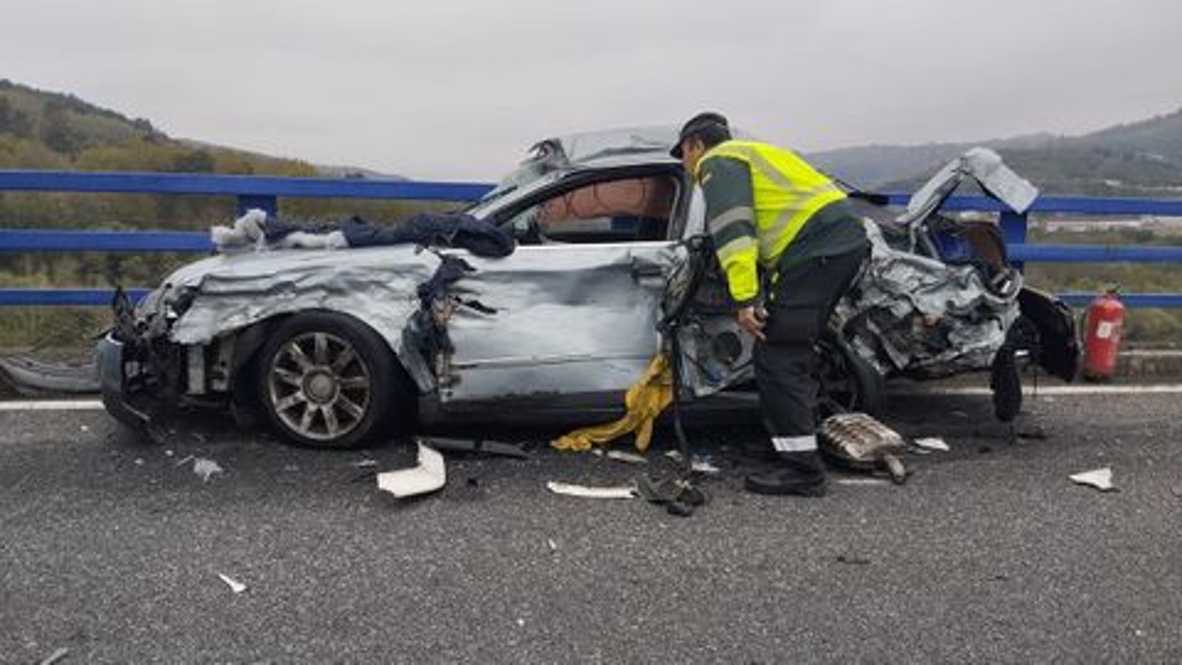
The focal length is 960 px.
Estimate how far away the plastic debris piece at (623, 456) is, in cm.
459.0
